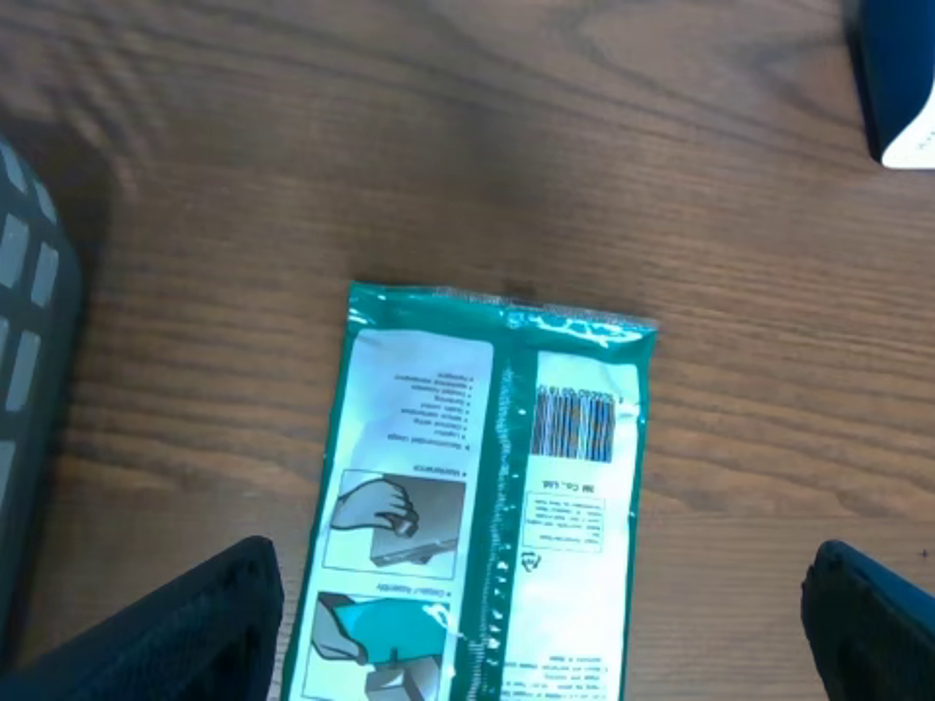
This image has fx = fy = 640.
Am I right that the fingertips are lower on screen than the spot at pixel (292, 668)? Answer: Nope.
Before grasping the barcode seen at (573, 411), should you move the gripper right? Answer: Yep.
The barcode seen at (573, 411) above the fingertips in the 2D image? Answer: Yep.
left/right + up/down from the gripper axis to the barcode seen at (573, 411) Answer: 0.012 metres to the right / 0.074 metres down.
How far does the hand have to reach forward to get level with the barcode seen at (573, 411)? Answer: 0.167 metres.
